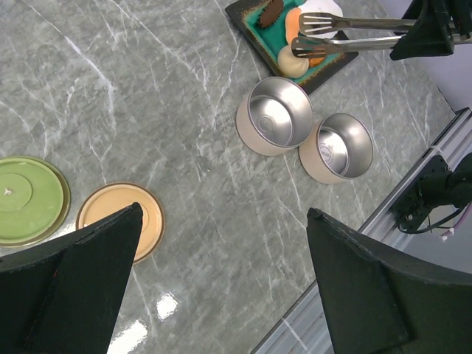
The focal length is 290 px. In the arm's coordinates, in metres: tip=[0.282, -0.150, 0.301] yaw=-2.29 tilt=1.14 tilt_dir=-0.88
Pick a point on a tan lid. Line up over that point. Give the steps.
Tan lid: at (113, 197)
Spot straight below the gripper: (164, 233)
Error right in the picture: about -0.072 m
Error up in the picture: about 0.046 m
Picture right, in the arm's axes = (cos(yaw), sin(yaw)) = (cos(-2.29), sin(-2.29)) = (-0.659, -0.752)
Picture up, in the arm's axes = (-sin(yaw), cos(yaw)) = (0.752, -0.659)
Move = error right * picture right + error up * picture up = -0.072 * (-0.659, -0.752) + 0.046 * (0.752, -0.659) = (0.082, 0.024) m
New position = tip + move = (0.282, -0.150) + (0.082, 0.024) = (0.364, -0.126) m
Distance to move = sqrt(0.082^2 + 0.024^2) = 0.085 m
Lined up before moving (within 0.02 m)? 0.085 >= 0.02, so no
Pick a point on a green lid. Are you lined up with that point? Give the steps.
Green lid: at (32, 191)
Spot straight below the gripper: (164, 233)
Error right in the picture: about -0.169 m
Error up in the picture: about 0.045 m
Picture right, in the arm's axes = (cos(yaw), sin(yaw)) = (cos(-2.29), sin(-2.29)) = (-0.659, -0.752)
Picture up, in the arm's axes = (-sin(yaw), cos(yaw)) = (0.752, -0.659)
Move = error right * picture right + error up * picture up = -0.169 * (-0.659, -0.752) + 0.045 * (0.752, -0.659) = (0.145, 0.097) m
New position = tip + move = (0.282, -0.150) + (0.145, 0.097) = (0.427, -0.053) m
Distance to move = sqrt(0.145^2 + 0.097^2) = 0.174 m
Lined up (within 0.02 m)? 0.174 >= 0.02, so no
